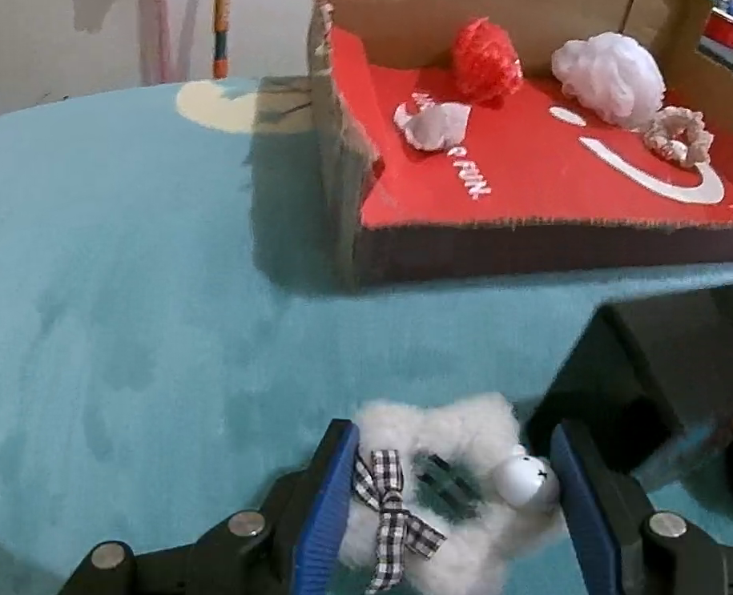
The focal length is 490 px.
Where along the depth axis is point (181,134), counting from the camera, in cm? 28.6 centimetres
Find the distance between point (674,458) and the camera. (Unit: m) 0.101 metres
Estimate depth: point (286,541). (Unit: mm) 74 millimetres
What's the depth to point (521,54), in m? 0.381 metres
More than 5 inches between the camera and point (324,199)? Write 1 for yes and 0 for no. 1
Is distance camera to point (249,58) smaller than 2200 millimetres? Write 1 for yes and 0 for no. 1
